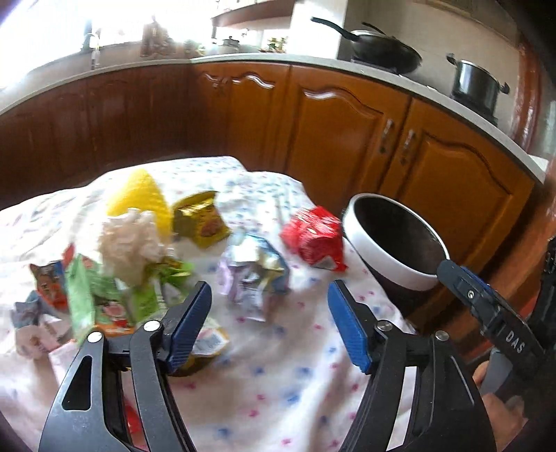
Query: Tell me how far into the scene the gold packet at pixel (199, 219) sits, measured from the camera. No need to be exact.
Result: 23 cm
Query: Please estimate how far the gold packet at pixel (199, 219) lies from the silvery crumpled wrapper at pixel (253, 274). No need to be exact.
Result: 9 cm
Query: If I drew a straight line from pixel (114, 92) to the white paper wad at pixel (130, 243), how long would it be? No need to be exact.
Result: 139 cm
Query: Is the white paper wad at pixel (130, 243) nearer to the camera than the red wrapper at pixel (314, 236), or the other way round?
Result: The white paper wad
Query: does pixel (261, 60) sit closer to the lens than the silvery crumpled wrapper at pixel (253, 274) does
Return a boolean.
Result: False
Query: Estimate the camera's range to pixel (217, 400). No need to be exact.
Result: 12 cm
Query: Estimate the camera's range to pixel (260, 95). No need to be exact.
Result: 80 cm
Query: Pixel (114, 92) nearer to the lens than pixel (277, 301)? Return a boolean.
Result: False
